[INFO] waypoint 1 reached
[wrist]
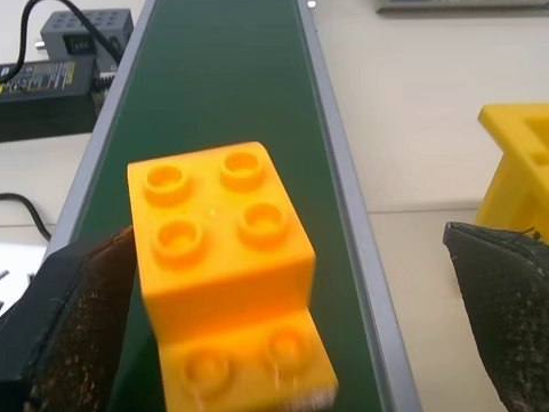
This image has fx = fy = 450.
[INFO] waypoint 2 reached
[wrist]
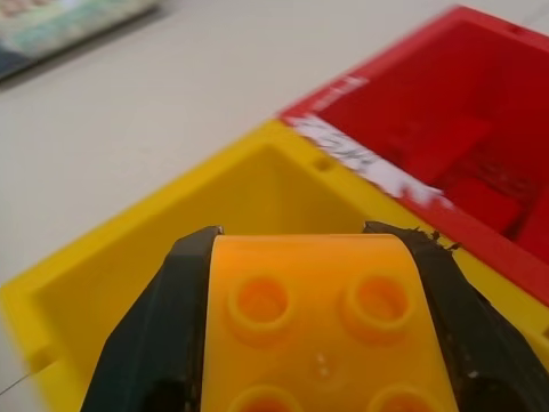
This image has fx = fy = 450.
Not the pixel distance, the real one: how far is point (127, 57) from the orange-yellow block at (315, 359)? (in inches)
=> approx 14.7 inches
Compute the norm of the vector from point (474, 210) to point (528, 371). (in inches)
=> My estimate is 6.6 inches.
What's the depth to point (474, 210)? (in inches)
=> 8.6 inches, roughly.
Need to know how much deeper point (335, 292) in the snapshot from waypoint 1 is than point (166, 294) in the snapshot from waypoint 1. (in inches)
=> That's about 1.8 inches.
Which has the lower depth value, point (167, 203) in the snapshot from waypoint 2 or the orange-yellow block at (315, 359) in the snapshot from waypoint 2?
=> The orange-yellow block at (315, 359) in the snapshot from waypoint 2, by the look of it.
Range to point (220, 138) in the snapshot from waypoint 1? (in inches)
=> Approximately 6.6 inches.
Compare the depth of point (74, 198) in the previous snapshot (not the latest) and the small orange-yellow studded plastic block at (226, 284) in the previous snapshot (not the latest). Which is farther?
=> point (74, 198) in the previous snapshot (not the latest)
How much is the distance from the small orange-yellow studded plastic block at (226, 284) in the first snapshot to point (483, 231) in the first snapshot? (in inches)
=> Close to 2.0 inches.
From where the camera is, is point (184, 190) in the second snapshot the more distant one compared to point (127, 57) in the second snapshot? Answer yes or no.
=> no
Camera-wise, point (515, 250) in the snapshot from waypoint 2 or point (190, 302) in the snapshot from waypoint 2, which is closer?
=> Point (190, 302) in the snapshot from waypoint 2 is closer to the camera.
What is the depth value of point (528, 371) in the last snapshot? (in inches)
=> 2.4 inches or so.
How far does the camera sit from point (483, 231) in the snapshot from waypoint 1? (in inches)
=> 3.5 inches.
